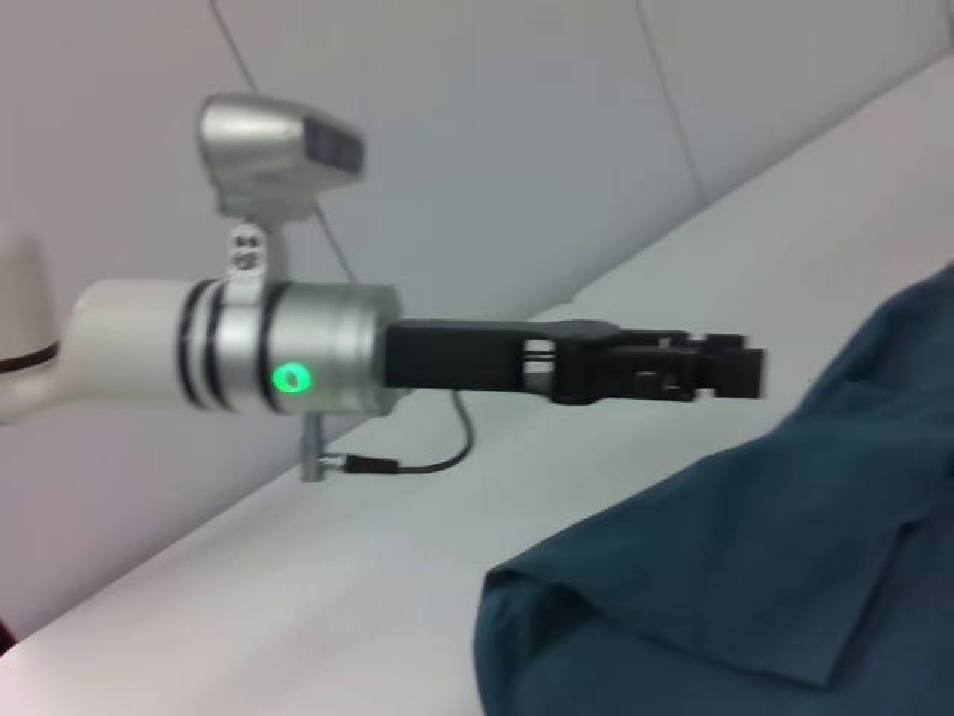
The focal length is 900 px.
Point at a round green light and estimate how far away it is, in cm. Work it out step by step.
Location: (292, 379)
Opposite edges: (272, 378), (312, 378)
Size in the image = 312 - 272 = 40 px
Actual size ≈ 1.9 cm
Depth = focal length × actual size / size in the image = 900 × 1.9 / 40 = 42.8 cm
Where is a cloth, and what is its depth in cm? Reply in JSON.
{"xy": [777, 581], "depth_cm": 41.1}
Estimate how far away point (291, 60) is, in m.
0.80
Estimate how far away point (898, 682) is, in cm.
34.1
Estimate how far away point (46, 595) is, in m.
0.80
